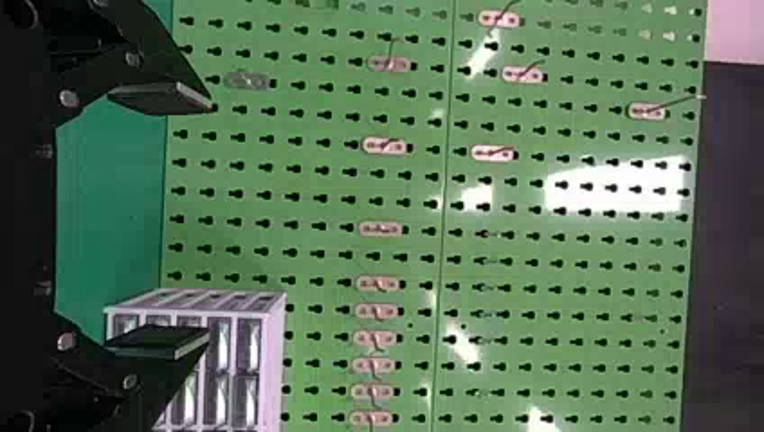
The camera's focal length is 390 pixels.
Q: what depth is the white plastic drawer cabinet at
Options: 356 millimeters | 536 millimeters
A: 536 millimeters
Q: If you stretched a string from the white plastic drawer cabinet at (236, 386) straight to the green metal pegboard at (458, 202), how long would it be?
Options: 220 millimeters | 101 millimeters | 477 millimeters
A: 477 millimeters
